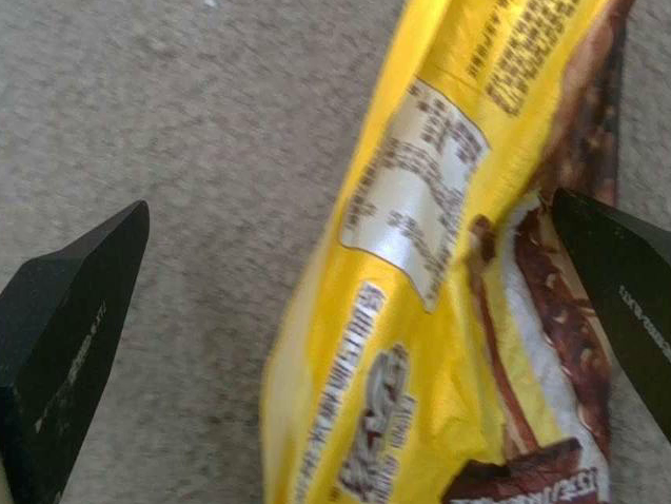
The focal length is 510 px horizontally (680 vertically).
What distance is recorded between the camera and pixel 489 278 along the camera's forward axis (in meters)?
0.114

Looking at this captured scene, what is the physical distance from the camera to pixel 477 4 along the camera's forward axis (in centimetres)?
10.6

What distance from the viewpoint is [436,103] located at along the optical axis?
0.108 metres

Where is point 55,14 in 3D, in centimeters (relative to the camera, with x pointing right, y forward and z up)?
(-8.4, 14.6, 5.3)

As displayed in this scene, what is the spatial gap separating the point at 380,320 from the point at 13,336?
0.215ft

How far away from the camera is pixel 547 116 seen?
0.352ft

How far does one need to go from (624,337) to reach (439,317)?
3.5 centimetres

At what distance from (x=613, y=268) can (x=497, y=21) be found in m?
0.044

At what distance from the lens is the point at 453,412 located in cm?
11.1

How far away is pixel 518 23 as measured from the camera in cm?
10.5

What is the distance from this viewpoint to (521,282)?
0.117 metres

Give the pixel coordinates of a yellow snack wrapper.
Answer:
[436, 228]

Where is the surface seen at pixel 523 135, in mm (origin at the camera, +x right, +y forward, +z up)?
(39, 108, 18)

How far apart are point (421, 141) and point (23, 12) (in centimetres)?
12.5

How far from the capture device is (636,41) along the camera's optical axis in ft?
0.441
